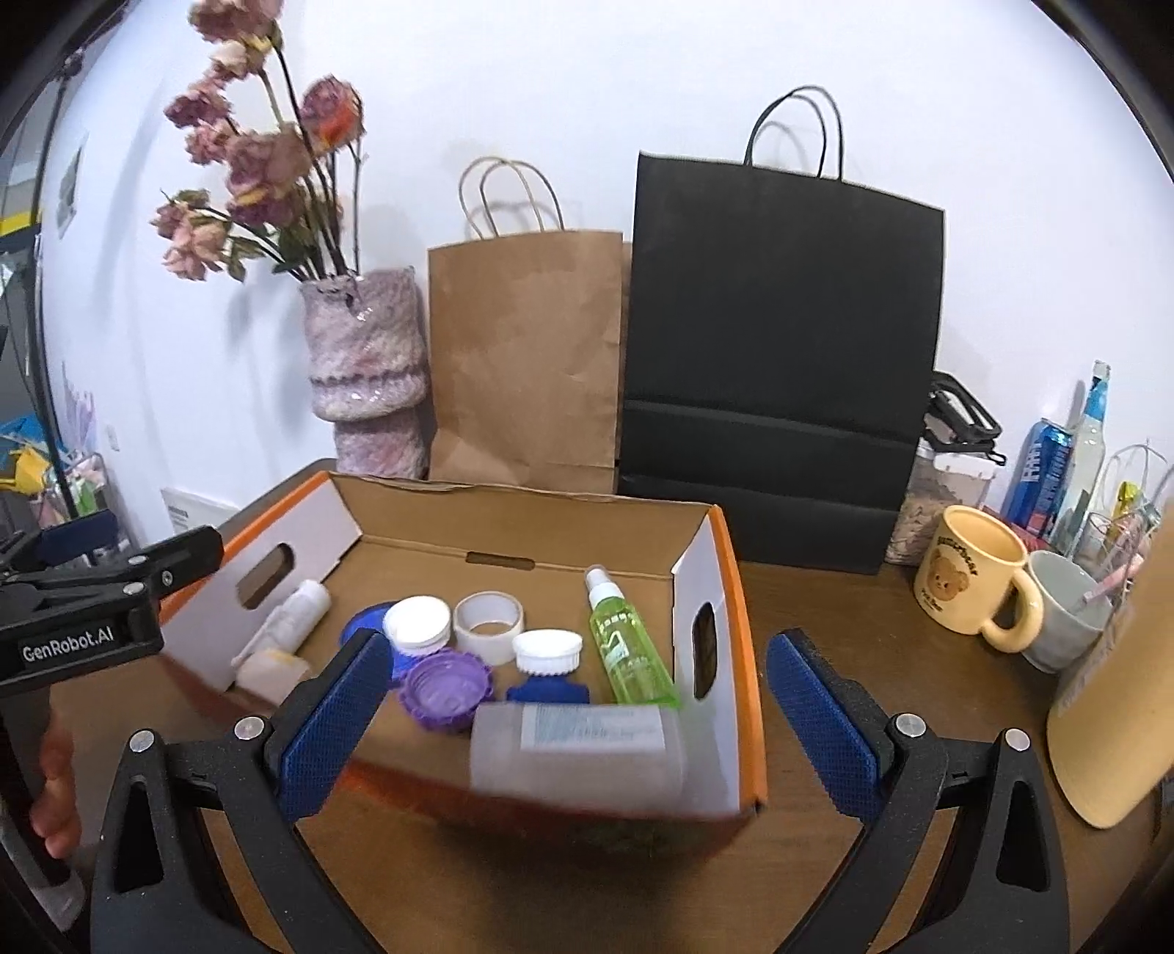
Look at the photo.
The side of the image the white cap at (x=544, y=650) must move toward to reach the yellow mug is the right.
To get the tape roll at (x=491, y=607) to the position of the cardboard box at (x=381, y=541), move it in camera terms 119mm left, 32mm up and 89mm forward.
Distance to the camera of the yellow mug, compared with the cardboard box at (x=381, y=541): closer.
